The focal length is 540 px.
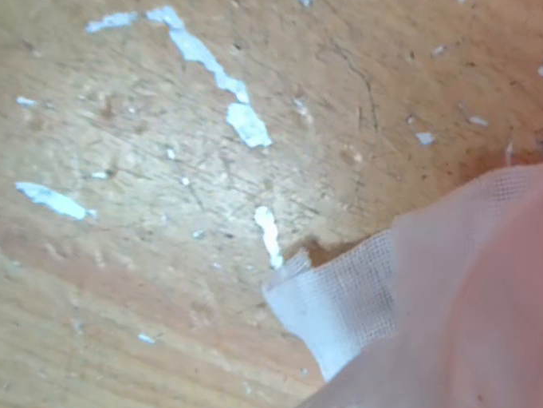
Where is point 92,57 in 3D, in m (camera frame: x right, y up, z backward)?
(-0.033, 0.027, -0.121)

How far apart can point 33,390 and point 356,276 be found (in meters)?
0.08

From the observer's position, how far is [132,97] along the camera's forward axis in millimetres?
121

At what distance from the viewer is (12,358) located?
153mm

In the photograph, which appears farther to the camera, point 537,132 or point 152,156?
point 152,156

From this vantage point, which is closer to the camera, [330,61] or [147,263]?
[330,61]

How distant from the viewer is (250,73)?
0.11 m

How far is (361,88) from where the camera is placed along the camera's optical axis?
10.6 centimetres

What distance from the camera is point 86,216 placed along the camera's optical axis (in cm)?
13.4

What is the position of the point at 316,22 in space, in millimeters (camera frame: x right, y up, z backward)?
(9, 33, -104)

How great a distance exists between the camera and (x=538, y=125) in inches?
3.82

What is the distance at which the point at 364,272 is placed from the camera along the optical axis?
0.12 meters

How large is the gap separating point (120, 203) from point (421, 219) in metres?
0.06

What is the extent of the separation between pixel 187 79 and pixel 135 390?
0.07 meters

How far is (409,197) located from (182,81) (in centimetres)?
5.0

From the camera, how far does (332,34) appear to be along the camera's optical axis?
104 millimetres

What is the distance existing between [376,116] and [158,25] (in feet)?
0.15

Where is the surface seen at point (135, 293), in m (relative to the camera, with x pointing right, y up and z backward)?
(-0.028, -0.018, -0.138)

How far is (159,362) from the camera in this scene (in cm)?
14.3

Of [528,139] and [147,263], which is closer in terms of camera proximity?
[528,139]
